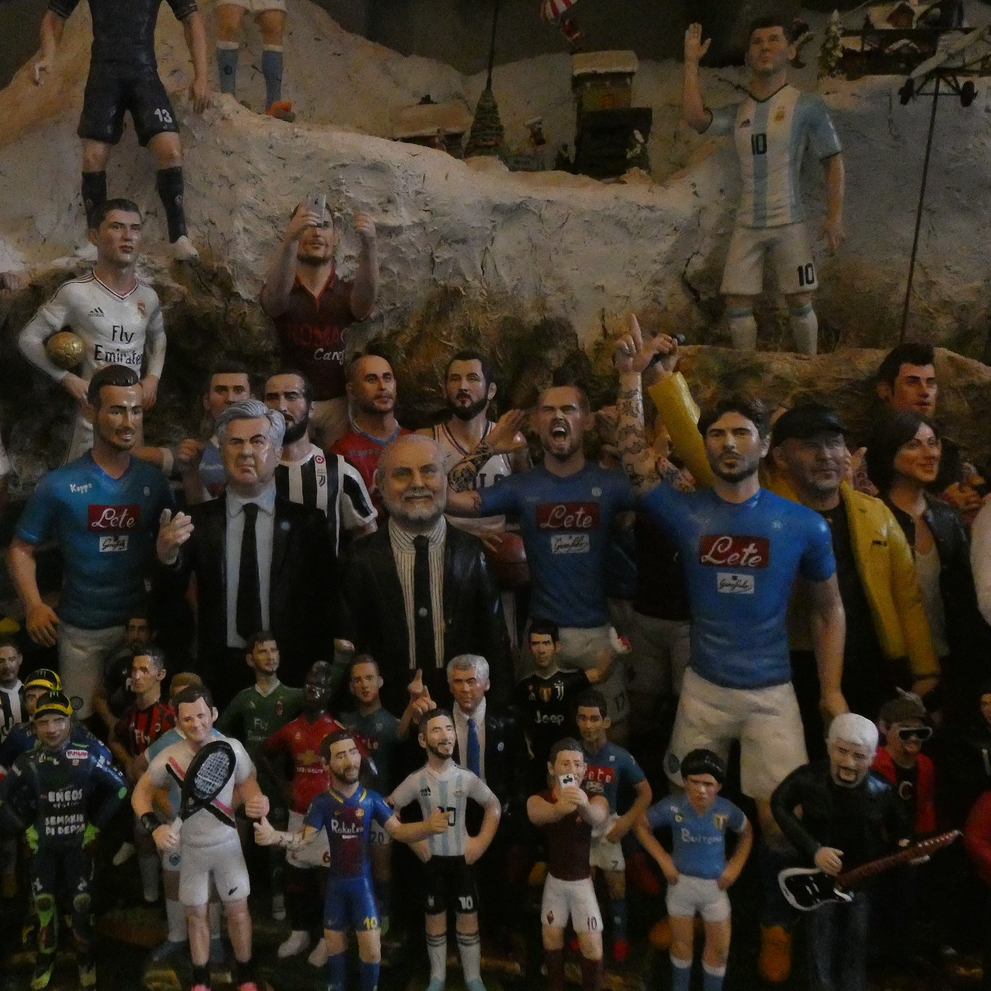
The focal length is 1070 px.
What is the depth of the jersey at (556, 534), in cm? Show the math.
Edges: (588, 462), (587, 627)
Physical span ≈ 13.1 cm
Apparent span = √((588 - 587)² + (627 - 462)²) = 165 px
Depth = focal length × physical span / apparent span = 1070 × 13.1 / 165 = 85.0 cm
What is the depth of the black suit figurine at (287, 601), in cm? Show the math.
Edges: (223, 492), (223, 709)
Physical span ≈ 15.2 cm
Apparent span = 709 - 492 = 217 px
Depth = focal length × physical span / apparent span = 1070 × 15.2 / 217 = 74.9 cm
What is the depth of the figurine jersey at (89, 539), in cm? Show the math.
Edges: (134, 459), (77, 627)
Physical span ≈ 13.7 cm
Apparent span = √((134 - 77)² + (627 - 459)²) = 177 px
Depth = focal length × physical span / apparent span = 1070 × 13.7 / 177 = 82.8 cm
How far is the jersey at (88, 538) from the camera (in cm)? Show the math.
Edges: (134, 458), (78, 627)
Physical span ≈ 13.7 cm
Apparent span = √((134 - 78)² + (627 - 458)²) = 178 px
Depth = focal length × physical span / apparent span = 1070 × 13.7 / 178 = 82.4 cm
